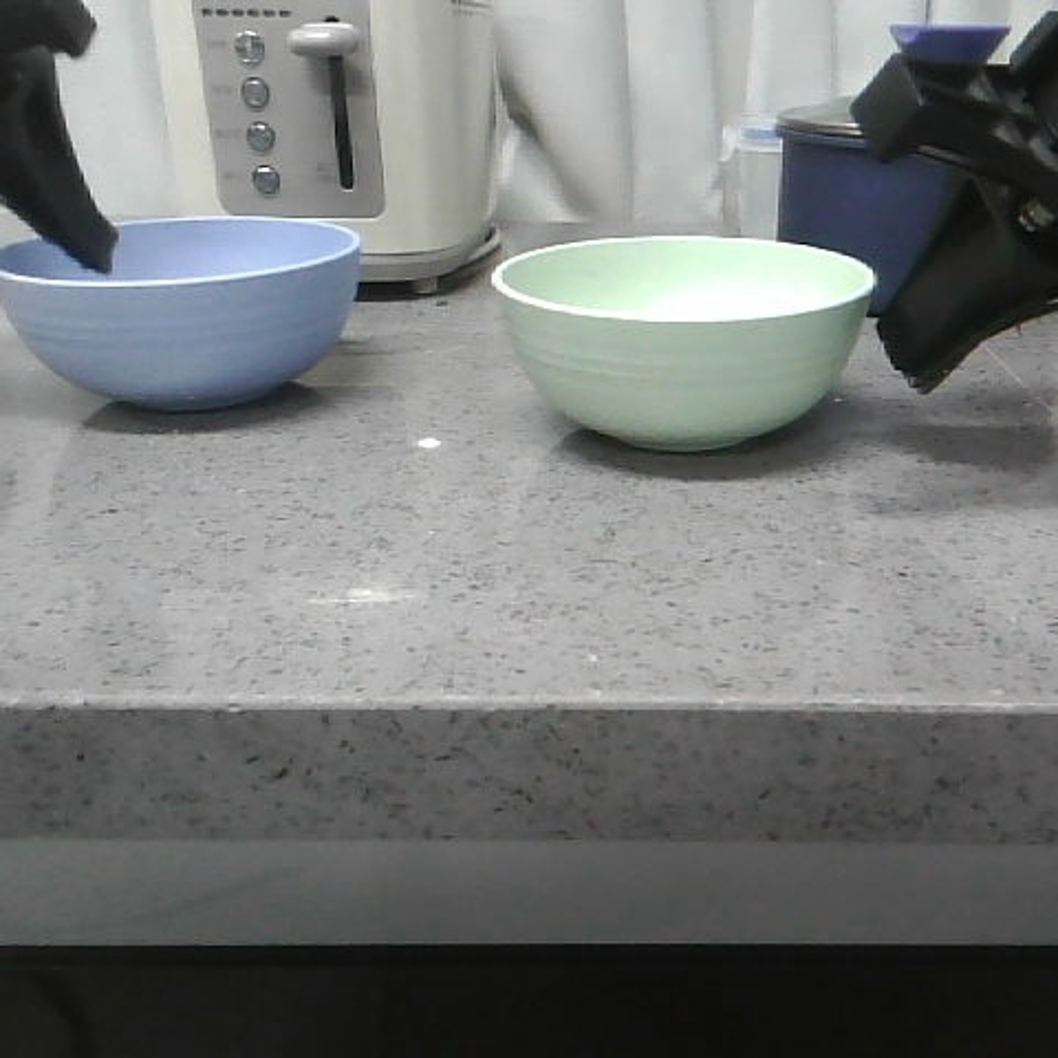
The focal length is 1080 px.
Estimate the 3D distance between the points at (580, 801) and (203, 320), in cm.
22.8
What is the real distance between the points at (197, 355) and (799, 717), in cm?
25.9
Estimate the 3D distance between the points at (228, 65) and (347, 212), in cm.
8.7
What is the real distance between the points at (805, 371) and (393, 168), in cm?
30.4
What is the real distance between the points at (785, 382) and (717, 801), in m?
0.15
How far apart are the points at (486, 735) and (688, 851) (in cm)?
7.1
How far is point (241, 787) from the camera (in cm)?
25.3
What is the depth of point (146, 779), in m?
0.25
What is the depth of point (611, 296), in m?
0.44
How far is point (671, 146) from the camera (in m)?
0.80
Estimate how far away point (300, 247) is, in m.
0.48
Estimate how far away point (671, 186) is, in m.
0.81
